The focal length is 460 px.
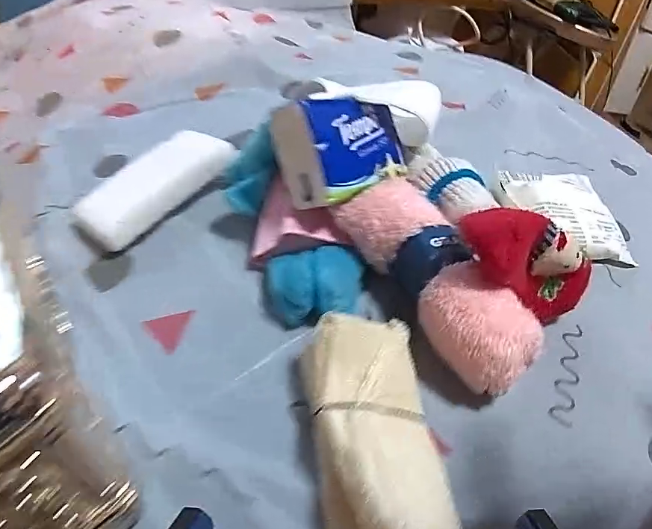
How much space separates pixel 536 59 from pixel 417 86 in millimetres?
1839

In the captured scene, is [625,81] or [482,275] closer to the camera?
[482,275]

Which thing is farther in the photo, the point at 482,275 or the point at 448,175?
the point at 448,175

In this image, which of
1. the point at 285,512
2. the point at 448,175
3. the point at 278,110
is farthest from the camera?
the point at 448,175

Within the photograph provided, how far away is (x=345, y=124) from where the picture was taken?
22.7 centimetres

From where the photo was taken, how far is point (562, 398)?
19.8cm

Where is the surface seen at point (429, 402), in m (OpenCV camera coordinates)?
(0.047, 0.061, 0.194)

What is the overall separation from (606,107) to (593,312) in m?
2.026

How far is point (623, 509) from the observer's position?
0.154 meters

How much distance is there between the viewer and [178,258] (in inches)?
10.05

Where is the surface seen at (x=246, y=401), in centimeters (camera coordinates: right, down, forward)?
(-3.5, 5.8, 19.2)

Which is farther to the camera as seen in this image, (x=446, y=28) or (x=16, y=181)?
(x=446, y=28)

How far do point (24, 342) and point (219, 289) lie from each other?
142mm

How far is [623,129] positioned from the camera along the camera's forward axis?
6.203 ft

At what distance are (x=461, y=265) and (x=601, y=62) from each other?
6.519ft

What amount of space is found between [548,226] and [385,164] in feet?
0.306

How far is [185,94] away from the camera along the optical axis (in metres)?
0.402

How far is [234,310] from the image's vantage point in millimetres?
229

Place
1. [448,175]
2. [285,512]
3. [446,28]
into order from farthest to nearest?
1. [446,28]
2. [448,175]
3. [285,512]

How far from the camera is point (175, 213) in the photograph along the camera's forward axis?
0.931 feet

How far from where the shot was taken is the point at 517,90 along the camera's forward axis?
0.495m

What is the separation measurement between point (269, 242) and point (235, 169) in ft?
0.233

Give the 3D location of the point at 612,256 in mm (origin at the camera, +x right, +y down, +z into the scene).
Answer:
(194, -17, 274)
